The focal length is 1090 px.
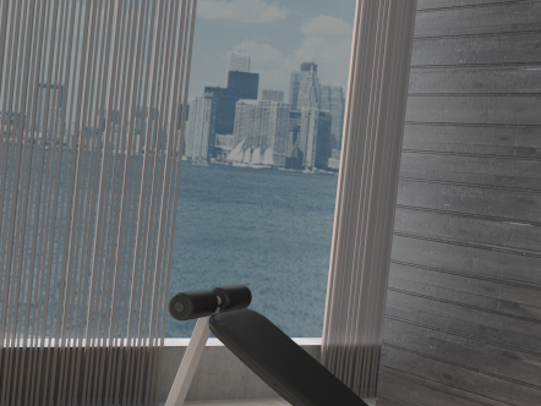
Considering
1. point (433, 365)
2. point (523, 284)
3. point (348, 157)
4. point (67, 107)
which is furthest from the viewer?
point (67, 107)

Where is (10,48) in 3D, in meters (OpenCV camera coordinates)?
(-1.06, -0.63, 4.33)

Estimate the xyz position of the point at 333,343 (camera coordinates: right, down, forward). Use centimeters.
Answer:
(31, 70, 553)

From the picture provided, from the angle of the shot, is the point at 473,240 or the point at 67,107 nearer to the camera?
the point at 473,240

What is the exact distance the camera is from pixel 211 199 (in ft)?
112

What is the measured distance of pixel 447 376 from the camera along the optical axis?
15.5 ft

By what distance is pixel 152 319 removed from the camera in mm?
4865

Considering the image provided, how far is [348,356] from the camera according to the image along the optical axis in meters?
5.56

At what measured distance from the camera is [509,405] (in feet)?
14.6

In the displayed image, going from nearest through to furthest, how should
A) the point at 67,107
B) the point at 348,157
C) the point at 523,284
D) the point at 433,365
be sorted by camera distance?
the point at 523,284 < the point at 433,365 < the point at 348,157 < the point at 67,107

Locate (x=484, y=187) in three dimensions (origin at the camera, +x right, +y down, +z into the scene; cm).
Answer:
(88, -6, 464)

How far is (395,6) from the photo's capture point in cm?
555

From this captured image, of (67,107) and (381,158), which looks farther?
(67,107)

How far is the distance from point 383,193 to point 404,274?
76cm

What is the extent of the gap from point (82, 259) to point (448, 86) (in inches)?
69.0

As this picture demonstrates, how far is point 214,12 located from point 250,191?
571 cm

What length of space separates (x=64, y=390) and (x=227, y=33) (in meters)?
30.0

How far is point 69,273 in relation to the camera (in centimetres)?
459

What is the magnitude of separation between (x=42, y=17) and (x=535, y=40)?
6.52 feet

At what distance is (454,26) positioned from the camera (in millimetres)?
4817

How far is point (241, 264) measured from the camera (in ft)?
113

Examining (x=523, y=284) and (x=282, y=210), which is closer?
(x=523, y=284)

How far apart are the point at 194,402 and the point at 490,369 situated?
137 cm
